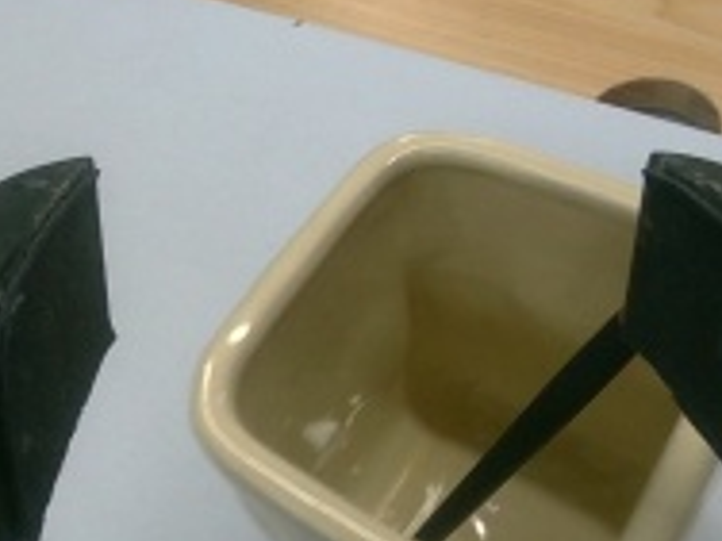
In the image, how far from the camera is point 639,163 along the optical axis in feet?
0.973

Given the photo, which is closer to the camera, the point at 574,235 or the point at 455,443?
the point at 574,235

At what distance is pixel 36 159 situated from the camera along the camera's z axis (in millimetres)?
341

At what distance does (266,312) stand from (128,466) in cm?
12.4

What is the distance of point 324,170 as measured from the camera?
12.37 inches

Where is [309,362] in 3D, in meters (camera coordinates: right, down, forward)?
(-0.011, 0.019, 0.175)

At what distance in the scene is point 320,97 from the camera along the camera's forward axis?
0.337 m

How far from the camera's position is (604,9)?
377mm

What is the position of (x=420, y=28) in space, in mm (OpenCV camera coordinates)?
(27, -113, 387)

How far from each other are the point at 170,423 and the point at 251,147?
11.9cm

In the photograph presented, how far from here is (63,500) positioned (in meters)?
0.247

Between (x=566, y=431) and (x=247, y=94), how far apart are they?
19.5 centimetres

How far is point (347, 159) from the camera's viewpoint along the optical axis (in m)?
0.316

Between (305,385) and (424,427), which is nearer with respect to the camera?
(305,385)

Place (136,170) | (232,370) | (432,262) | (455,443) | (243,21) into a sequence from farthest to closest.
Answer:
(243,21) → (136,170) → (455,443) → (432,262) → (232,370)

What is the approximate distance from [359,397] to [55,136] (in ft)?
0.683

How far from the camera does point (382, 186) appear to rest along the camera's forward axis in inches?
6.61

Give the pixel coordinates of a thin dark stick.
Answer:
[528, 427]
